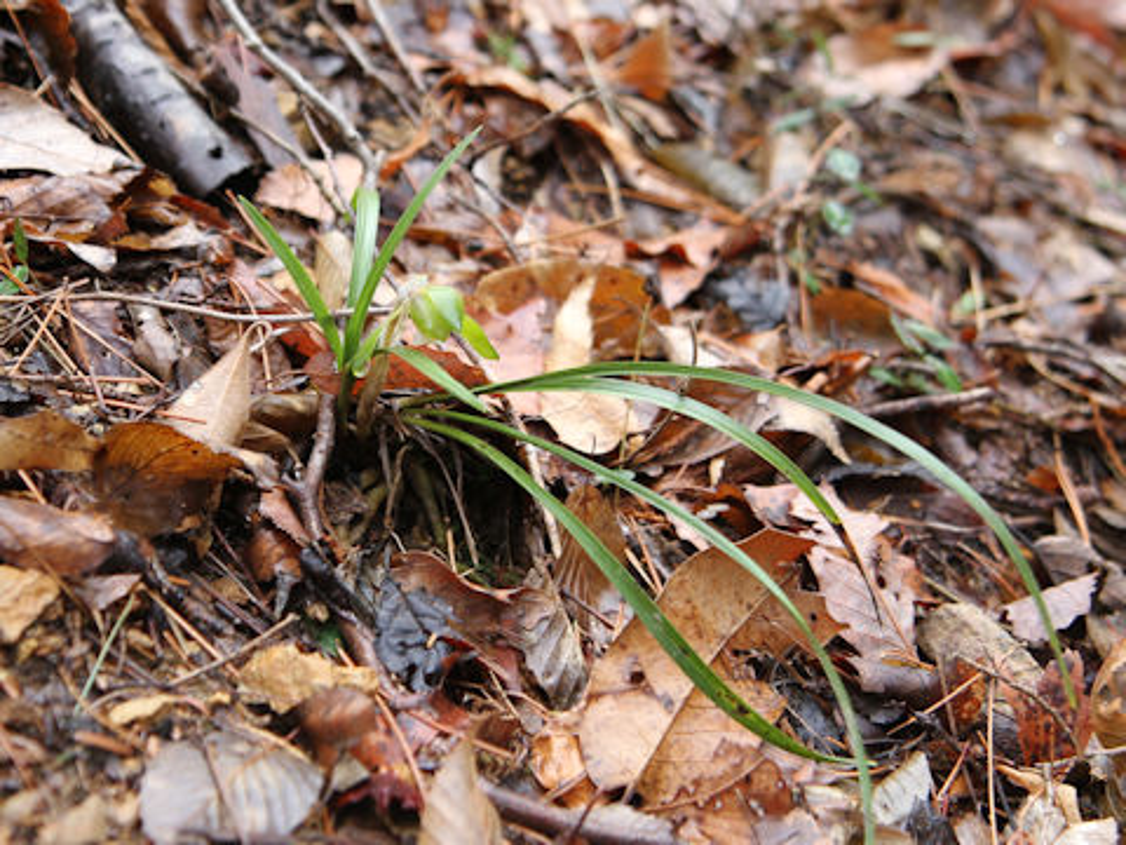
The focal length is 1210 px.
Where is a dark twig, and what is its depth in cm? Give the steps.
Position in the image: (317, 468)
Edges: (310, 536), (329, 395)
Apparent span = √((329 - 310)² + (536 - 395)²) = 142 px
Actual span ≈ 4.5 cm
Depth = focal length × actual span / apparent span = 1210 × 4.5 / 142 = 38.3 cm
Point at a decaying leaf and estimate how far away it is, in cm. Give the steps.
Position in the image: (665, 700)
Edges: (618, 787), (761, 531)
Apparent span = √((761 - 618)² + (787 - 531)²) = 293 px
Actual span ≈ 8.8 cm
Depth = focal length × actual span / apparent span = 1210 × 8.8 / 293 = 36.3 cm
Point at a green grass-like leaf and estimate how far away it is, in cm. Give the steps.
Position in the image: (840, 414)
Edges: (489, 386), (1047, 606)
Apparent span = √((1047 - 489)² + (606 - 386)²) = 600 px
Actual span ≈ 17.9 cm
Depth = focal length × actual span / apparent span = 1210 × 17.9 / 600 = 36.1 cm
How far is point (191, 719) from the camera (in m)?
0.329
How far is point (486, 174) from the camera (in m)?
0.561
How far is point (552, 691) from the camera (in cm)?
37.6
